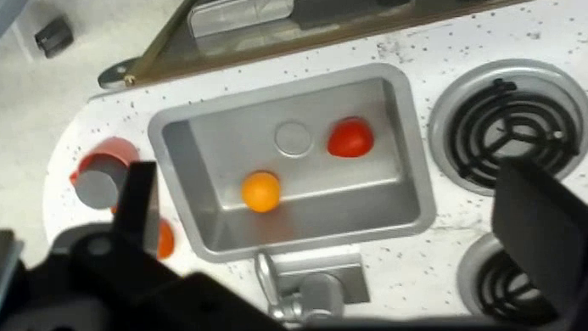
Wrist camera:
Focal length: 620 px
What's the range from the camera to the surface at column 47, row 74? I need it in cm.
Somewhere near 127.6 centimeters.
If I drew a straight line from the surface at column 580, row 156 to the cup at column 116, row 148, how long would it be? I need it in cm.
Looks like 40.8 centimeters.
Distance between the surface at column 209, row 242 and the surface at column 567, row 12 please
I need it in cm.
Around 39.1 centimeters, point to point.
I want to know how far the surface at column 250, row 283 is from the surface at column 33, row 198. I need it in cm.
Somewhere around 96.8 centimeters.
